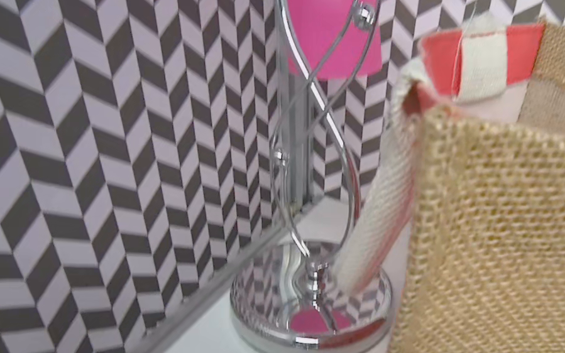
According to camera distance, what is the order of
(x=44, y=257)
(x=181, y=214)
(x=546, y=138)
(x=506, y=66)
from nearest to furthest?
(x=546, y=138) < (x=506, y=66) < (x=44, y=257) < (x=181, y=214)

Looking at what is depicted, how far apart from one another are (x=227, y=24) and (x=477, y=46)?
0.916ft

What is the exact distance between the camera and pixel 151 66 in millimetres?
380

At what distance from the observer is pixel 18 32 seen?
0.300m

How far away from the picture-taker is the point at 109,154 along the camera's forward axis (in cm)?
36.0

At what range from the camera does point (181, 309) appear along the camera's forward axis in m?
0.448

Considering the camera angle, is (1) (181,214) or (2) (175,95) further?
(1) (181,214)

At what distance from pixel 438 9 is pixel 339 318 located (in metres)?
0.309

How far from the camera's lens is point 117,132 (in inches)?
14.30

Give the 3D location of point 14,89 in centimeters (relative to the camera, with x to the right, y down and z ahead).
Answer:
(-14.4, -4.0, 30.2)

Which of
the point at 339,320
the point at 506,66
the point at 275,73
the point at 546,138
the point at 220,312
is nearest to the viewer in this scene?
the point at 546,138

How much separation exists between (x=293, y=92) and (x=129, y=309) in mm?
278

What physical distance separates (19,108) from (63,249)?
0.091 m

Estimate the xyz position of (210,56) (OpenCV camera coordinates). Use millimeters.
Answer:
(-56, -95, 433)

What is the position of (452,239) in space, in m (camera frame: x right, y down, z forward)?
(0.036, 0.012, 0.083)

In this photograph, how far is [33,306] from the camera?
32.8cm

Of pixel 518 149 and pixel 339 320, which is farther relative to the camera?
pixel 339 320

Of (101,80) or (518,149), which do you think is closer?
(518,149)

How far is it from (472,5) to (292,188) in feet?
0.966

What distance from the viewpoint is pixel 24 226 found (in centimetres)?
31.6

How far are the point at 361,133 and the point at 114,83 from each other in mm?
279

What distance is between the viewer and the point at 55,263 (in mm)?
337

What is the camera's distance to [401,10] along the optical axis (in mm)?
462
